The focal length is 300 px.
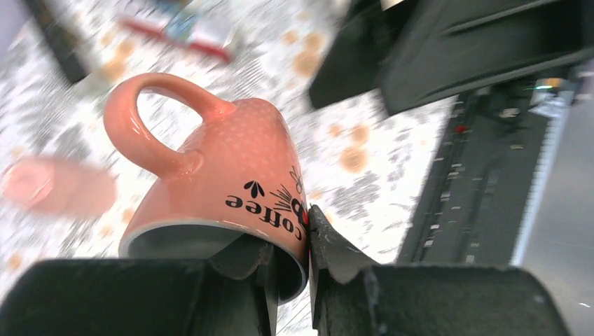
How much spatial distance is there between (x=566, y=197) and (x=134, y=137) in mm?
570

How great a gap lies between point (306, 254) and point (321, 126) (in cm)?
37.2

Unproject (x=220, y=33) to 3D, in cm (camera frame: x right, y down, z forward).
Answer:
(-11.7, -20.6, 44.8)

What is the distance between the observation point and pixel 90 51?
0.48 meters

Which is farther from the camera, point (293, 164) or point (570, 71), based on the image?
point (570, 71)

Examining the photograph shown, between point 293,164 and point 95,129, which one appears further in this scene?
point 95,129

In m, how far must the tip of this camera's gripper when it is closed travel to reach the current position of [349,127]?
0.34

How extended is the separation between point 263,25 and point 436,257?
17.81 inches

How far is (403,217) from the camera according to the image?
441mm

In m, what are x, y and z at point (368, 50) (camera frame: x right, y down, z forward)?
(0.048, -0.082, 0.203)

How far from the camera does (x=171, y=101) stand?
474mm

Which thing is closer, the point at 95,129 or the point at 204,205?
the point at 204,205

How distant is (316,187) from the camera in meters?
0.45

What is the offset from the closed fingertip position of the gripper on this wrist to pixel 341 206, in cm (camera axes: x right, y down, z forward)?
(6.5, 3.4, 29.5)

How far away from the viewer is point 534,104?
0.46 metres

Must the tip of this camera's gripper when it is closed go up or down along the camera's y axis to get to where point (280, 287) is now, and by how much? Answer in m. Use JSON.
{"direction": "down", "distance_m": 0.027}

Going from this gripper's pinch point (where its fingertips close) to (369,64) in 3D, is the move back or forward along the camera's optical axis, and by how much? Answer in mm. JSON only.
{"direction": "forward", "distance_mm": 56}

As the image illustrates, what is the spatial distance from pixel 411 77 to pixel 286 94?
0.38m

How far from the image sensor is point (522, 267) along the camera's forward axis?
1.396ft

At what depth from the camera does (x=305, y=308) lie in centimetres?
42.0

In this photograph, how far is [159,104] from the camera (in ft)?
1.56

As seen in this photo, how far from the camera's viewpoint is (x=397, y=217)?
0.44 m

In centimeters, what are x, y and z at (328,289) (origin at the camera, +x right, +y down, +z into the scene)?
(0.4, 1.7, 4.4)

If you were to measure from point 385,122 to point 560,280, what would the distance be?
0.33 metres

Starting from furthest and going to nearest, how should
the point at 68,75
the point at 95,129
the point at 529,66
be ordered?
the point at 95,129
the point at 68,75
the point at 529,66

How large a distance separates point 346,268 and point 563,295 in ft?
1.71

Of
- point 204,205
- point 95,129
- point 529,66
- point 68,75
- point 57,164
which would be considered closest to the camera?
point 204,205
